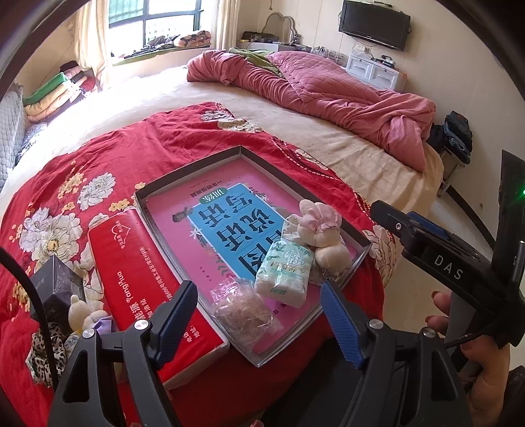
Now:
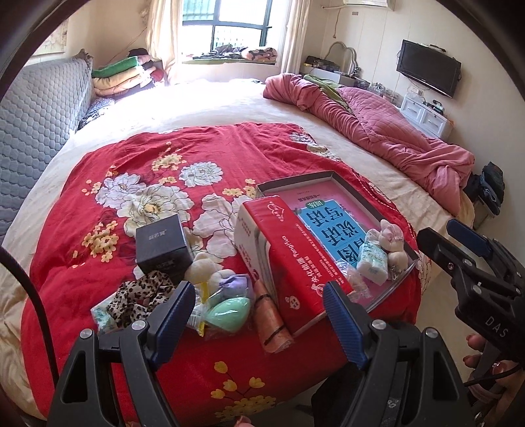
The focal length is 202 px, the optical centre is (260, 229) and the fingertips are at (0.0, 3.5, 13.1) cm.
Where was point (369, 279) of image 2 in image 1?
[279, 301]
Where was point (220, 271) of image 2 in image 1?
[92, 313]
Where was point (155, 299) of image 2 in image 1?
[47, 350]
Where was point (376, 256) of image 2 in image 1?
[286, 263]
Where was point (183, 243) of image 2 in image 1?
[52, 290]
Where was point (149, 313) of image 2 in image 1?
[46, 365]
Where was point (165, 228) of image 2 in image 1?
[44, 275]
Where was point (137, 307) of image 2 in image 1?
[37, 360]
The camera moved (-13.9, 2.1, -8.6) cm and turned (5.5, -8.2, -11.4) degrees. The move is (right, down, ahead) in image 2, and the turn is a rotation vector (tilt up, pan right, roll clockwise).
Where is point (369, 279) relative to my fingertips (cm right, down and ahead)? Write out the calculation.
Same point in image 1: (279, 301)
Lens distortion: too large to triangulate
Depth by eye ≈ 27.0 cm
Right of the camera ≈ 16.7 cm
Down from the camera ≈ 7.5 cm
Offset = (right, down, depth) − fingertips = (16.7, 7.5, 27.0) − (0.0, 3.5, 13.1) = (16.7, 4.0, 13.9) cm
Between the fingers? no
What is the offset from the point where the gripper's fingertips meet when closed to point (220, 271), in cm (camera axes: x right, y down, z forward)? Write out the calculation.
Same point in image 1: (92, 313)
Lens distortion: too large to triangulate
Depth by eye ≈ 26.5 cm
Right of the camera = (x − centre x) × depth ÷ focal length = (220 − 260) × 26.5 ÷ 202 = -5.2 cm
Down from the camera = (y − centre y) × depth ÷ focal length = (271 − 229) × 26.5 ÷ 202 = 5.5 cm
Offset = (right, down, depth) − fingertips = (-5.2, 5.5, 26.5) − (0.0, 3.5, 13.1) = (-5.2, 2.0, 13.4) cm
Between the fingers? no
